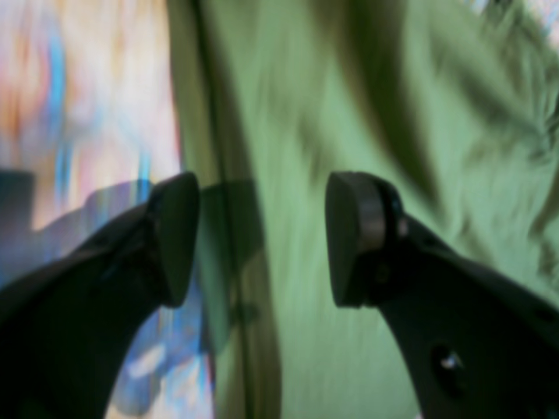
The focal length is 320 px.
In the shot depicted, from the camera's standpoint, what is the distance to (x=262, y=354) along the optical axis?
0.190 m

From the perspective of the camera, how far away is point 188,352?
166 mm

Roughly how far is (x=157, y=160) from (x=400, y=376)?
0.820 ft

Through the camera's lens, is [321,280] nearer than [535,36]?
Yes

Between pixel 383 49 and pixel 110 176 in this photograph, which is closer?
pixel 110 176

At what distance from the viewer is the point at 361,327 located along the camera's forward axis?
9.14 inches

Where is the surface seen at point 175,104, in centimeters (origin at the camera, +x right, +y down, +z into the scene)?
(-5.2, -5.2, 15.7)

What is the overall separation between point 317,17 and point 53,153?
169 mm

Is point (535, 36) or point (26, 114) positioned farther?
point (535, 36)

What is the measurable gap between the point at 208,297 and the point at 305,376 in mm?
92

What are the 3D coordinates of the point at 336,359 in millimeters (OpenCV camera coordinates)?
(40, 106, 221)

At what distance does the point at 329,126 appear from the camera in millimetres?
210

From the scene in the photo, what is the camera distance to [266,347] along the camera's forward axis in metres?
0.191

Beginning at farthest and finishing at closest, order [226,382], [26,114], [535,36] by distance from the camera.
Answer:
[535,36] → [226,382] → [26,114]

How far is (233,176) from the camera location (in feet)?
0.577

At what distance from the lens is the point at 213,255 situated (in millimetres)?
171

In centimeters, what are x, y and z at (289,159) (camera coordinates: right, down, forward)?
(0.6, -3.0, 19.3)

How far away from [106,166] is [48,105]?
0.032 m

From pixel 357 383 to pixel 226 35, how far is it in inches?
9.68

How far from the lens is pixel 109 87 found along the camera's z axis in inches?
5.52

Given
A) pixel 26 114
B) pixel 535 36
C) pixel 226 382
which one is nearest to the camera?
pixel 26 114

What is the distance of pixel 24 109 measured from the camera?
0.125m

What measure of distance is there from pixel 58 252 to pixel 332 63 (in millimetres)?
190
